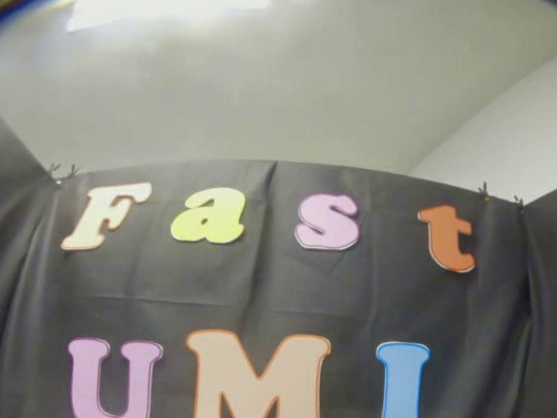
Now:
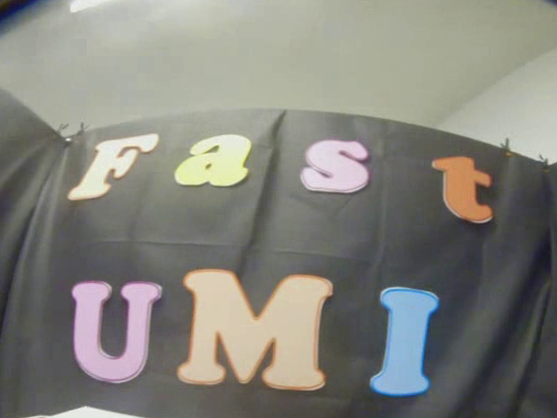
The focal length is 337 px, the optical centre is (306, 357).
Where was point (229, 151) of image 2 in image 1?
[224, 205]
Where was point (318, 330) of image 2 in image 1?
[318, 387]
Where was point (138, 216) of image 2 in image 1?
[135, 272]
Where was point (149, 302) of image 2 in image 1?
[150, 361]
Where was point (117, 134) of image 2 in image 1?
[110, 181]
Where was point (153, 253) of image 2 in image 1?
[152, 311]
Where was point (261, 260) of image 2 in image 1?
[260, 319]
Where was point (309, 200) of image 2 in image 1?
[304, 257]
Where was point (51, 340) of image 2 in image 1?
[46, 395]
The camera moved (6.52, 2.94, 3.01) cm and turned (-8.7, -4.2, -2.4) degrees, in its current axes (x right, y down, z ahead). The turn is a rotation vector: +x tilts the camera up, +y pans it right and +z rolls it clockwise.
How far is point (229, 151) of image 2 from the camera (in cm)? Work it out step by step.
In image 1: (224, 205)
Lens distortion: too large to triangulate
Estimated depth ~ 80.9 cm
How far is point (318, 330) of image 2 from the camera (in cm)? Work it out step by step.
In image 1: (318, 387)
Lens distortion: small
Corrected for the turn = (318, 387) rotated by (8.7, 4.2, 2.4) degrees = (343, 337)
Disparity in x = 343 - 318 = 25 px
Pixels from centre = 343 - 306 = 37 px
Depth = (focal length * move right - pixels from centre * move ahead) / disparity = (337 * 6.52 - 37 * 3.01) / 25 = (2197.24 - 111.37) / 25 = 2085.87 / 25 = 83.4 cm
